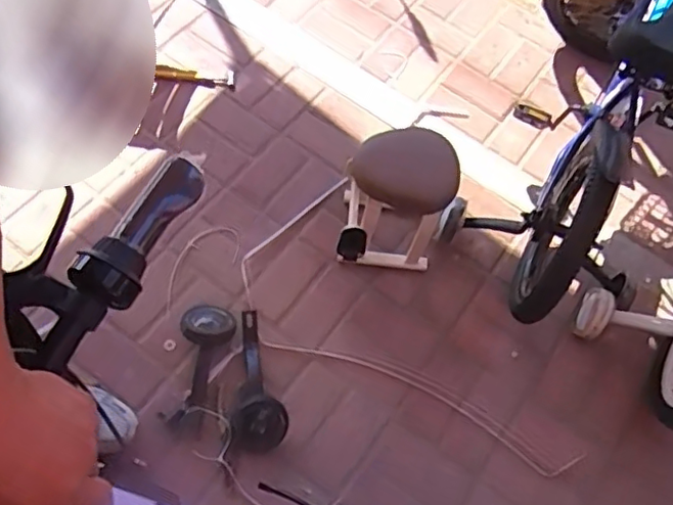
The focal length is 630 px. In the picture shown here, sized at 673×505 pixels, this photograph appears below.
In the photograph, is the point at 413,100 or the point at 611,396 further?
the point at 413,100

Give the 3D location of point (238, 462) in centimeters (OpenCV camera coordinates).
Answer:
(-18.3, 39.5, 118.3)

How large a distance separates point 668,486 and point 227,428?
869mm

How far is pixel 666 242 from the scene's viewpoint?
4.921 feet

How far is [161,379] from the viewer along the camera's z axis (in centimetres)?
126.7

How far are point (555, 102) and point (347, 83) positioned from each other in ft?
1.822

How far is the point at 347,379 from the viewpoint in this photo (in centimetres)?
131.3

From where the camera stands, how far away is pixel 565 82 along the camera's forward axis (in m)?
1.770

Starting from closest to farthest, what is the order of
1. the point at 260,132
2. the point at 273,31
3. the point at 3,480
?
the point at 3,480 < the point at 260,132 < the point at 273,31

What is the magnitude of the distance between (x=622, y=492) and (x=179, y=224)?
106.4cm

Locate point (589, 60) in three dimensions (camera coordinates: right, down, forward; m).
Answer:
(0.701, -0.531, 1.744)

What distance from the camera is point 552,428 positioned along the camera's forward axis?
1.253 m

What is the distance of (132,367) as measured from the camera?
1272mm

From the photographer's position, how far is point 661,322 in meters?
1.231

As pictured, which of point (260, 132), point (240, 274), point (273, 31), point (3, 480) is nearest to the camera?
point (3, 480)

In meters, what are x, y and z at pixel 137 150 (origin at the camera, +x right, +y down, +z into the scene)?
(-0.473, -0.242, 1.496)

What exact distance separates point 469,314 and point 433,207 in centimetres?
29.2

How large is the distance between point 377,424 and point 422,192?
48.2cm

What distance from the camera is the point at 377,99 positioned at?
5.474ft

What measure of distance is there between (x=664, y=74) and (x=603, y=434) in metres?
0.691

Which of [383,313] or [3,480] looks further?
[383,313]

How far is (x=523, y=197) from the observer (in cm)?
157.1

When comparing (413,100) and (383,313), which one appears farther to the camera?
(413,100)
